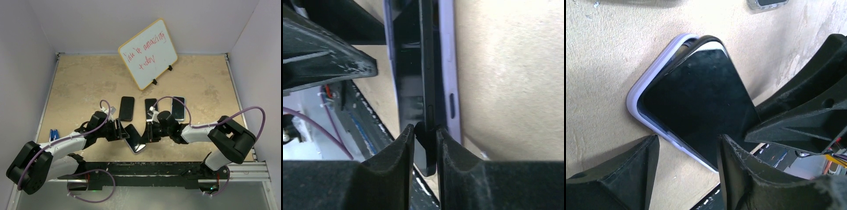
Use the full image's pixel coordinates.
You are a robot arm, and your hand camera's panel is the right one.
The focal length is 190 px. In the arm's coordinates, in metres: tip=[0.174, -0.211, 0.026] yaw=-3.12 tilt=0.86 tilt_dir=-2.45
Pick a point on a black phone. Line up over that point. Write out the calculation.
Black phone: pixel (697, 101)
Spot straight below the gripper: (681, 134)
Gap right in the picture ≈ 0.012 m
Gap up in the picture ≈ 0.028 m
Picture right, in the arm's axes = (cos(yaw), sin(yaw)) = (cos(-3.12), sin(-3.12)) = (-1.000, -0.022)
Picture up, in the arm's axes = (-sin(yaw), cos(yaw)) = (0.022, -1.000)
Move = gap right · picture right + gap up · picture up = 0.012 · (-1.000, -0.022) + 0.028 · (0.022, -1.000) = (-0.011, -0.028) m
New position = tip + move = (0.174, -0.211) + (-0.011, -0.028) = (0.163, -0.239) m
Distance to move = √((-0.011)² + (-0.028)²) = 0.030 m
Lined up to begin with (within 0.02 m)? 0.030 ≥ 0.02, so no
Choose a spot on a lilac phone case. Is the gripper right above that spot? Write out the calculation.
Lilac phone case: pixel (639, 92)
Spot straight below the gripper: (681, 134)
Gap right in the picture ≈ -0.030 m
Gap up in the picture ≈ 0.040 m
Picture right, in the arm's axes = (cos(yaw), sin(yaw)) = (cos(-3.12), sin(-3.12)) = (-1.000, -0.022)
Picture up, in the arm's axes = (-sin(yaw), cos(yaw)) = (0.022, -1.000)
Move = gap right · picture right + gap up · picture up = -0.030 · (-1.000, -0.022) + 0.040 · (0.022, -1.000) = (0.031, -0.039) m
New position = tip + move = (0.174, -0.211) + (0.031, -0.039) = (0.205, -0.250) m
Distance to move = √(0.031² + (-0.039)²) = 0.050 m
Lined up (within 0.02 m)? 0.050 ≥ 0.02, so no
